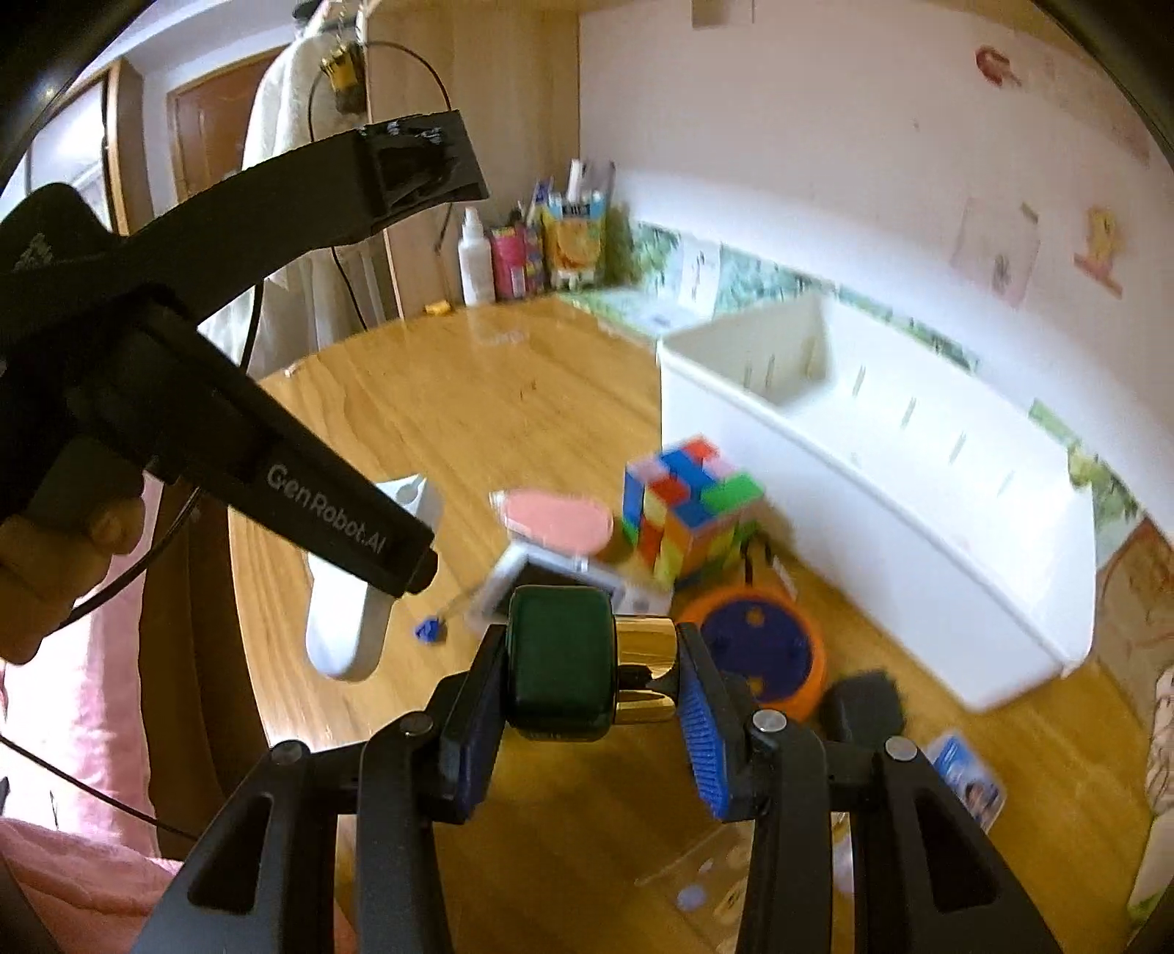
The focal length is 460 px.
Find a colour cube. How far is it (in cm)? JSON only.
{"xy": [687, 501], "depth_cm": 21.6}
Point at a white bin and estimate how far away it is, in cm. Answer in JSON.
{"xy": [915, 488], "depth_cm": 30.1}
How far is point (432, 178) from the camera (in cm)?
8.3
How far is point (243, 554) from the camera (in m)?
0.258
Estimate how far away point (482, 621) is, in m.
0.204
